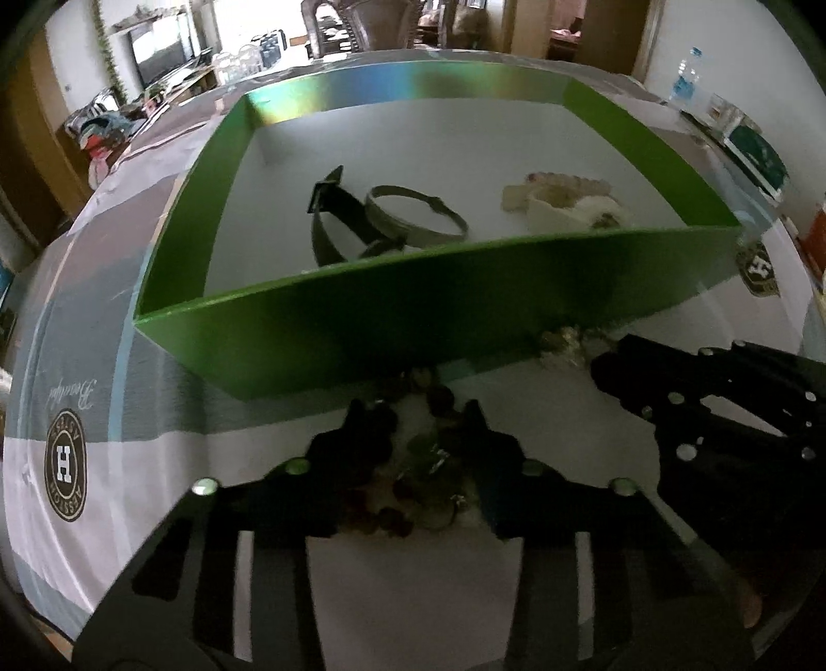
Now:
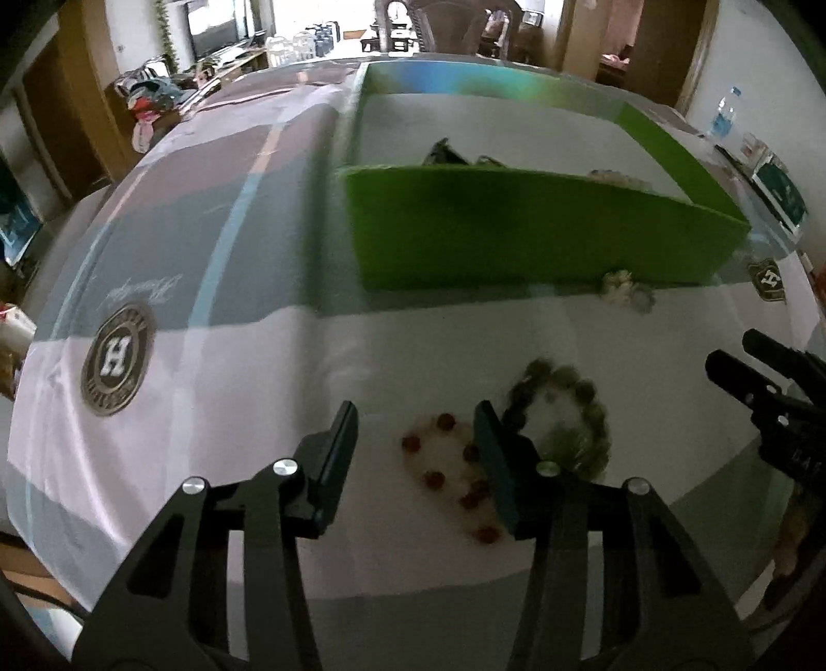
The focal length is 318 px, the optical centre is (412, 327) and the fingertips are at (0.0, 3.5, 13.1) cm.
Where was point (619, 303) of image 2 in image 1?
[564, 368]
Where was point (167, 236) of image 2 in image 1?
[86, 328]
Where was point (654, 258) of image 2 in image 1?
[615, 293]
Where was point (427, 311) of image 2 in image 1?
[315, 418]
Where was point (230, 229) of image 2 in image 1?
[129, 324]
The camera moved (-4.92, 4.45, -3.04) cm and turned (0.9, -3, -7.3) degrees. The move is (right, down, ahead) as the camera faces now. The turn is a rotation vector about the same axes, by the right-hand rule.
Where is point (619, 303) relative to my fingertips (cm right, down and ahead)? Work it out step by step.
Same point in image 1: (564, 368)
Lens distortion: too large to triangulate
Estimated depth ≈ 16.2 cm
Right of the camera ≈ 12.4 cm
Down from the camera ≈ -1.4 cm
From the fingertips = (right, down, depth) − fingertips = (12.4, -1.4, 16.2) − (0.0, 3.5, 13.1) = (12.4, -4.9, 3.1) cm
If I closed now, would that point be between the fingertips? no
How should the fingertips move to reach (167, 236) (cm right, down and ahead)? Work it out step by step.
Same point in image 1: (86, 328)
Lens distortion: too large to triangulate
Estimated depth ≈ 18.9 cm
Right of the camera ≈ -19.5 cm
Down from the camera ≈ -7.3 cm
From the fingertips = (right, down, depth) − fingertips = (-19.5, -7.3, 18.9) − (0.0, 3.5, 13.1) = (-19.5, -10.8, 5.8) cm
If I closed now, would that point be between the fingertips? no
